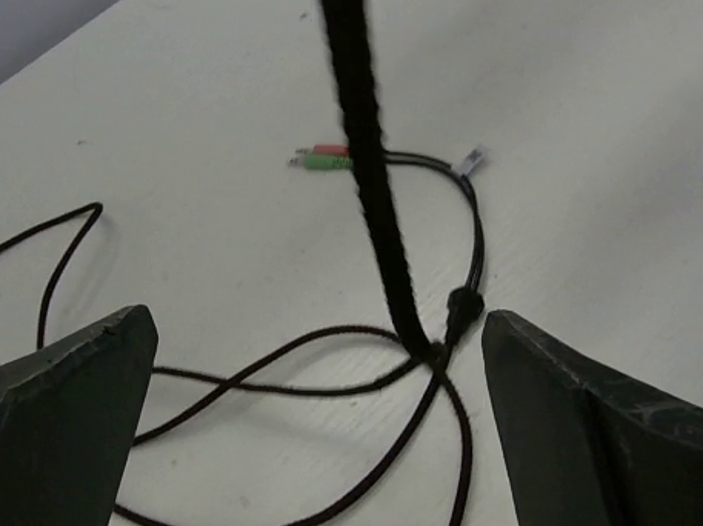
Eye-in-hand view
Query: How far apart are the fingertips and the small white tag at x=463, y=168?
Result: 22.4 centimeters
